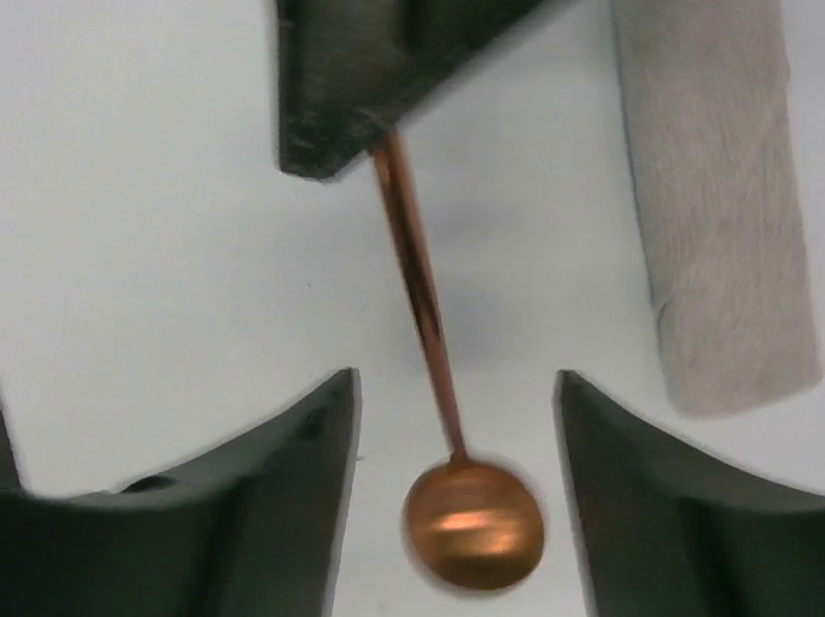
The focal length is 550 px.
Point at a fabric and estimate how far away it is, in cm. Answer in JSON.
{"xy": [699, 36], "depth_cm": 25.6}
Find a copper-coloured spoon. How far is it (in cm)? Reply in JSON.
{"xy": [474, 529], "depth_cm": 16.0}
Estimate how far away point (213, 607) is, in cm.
6.5
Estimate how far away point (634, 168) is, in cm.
28.8
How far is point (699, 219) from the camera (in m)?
0.286
